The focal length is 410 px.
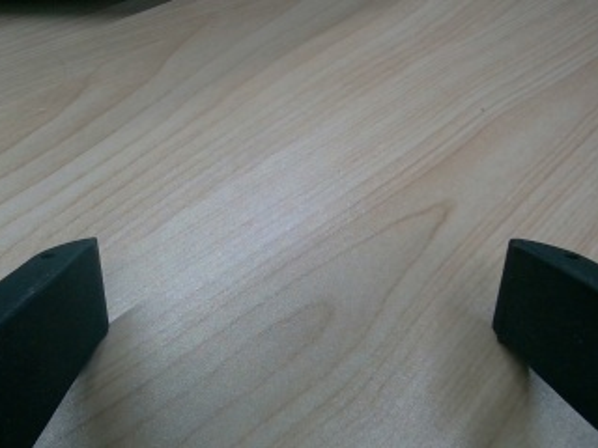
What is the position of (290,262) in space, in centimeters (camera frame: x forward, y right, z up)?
(12.4, -0.3, -1.2)

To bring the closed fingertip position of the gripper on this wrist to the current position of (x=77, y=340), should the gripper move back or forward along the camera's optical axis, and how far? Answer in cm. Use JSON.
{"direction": "back", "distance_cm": 4.0}

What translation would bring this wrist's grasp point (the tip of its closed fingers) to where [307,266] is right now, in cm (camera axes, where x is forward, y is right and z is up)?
(0.9, 0.3, -0.5)

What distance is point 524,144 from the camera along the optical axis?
6.43 inches

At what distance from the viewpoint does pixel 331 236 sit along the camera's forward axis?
5.13 inches

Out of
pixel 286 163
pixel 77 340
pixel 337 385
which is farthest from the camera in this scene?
pixel 286 163

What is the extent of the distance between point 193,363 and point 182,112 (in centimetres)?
10.1

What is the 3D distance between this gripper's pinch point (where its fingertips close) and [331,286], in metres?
0.016

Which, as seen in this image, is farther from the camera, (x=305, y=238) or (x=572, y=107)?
(x=572, y=107)

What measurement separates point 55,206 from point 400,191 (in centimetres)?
11.7

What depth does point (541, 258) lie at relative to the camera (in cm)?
7.8

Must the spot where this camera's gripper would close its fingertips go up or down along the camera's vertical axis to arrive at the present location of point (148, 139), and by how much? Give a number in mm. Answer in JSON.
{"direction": "up", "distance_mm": 40}

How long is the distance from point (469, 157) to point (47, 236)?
0.150 m

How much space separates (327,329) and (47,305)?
2.81 inches

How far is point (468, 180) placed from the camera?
5.91 inches

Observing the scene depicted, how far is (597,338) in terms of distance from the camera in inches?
2.68

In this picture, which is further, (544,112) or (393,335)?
(544,112)

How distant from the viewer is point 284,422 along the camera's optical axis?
98 mm

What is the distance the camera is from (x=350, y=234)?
132 mm

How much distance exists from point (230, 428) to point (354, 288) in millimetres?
51

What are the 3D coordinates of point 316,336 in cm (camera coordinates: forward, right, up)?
(11.1, 0.5, -3.1)

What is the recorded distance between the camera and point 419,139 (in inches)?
6.33

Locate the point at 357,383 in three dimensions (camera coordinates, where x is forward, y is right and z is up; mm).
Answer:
(105, 15, -41)

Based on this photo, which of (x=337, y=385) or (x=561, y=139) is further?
(x=561, y=139)

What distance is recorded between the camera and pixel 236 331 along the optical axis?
0.110 m

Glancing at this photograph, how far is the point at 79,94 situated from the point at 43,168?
43 millimetres

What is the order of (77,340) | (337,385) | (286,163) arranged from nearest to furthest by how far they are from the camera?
(77,340)
(337,385)
(286,163)
